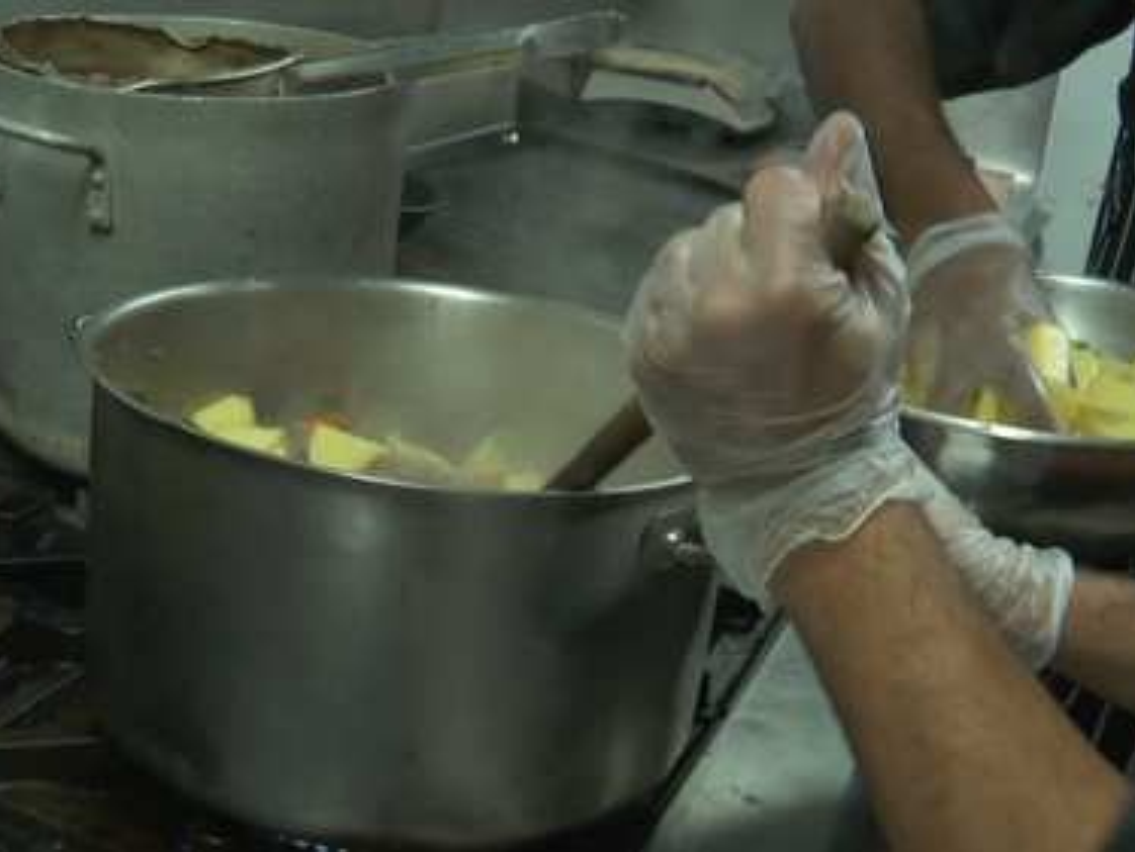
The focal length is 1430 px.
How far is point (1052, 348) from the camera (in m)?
1.166
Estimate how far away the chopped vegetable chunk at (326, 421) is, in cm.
111.1
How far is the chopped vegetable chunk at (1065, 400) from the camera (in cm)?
113.9
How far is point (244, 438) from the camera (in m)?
0.976
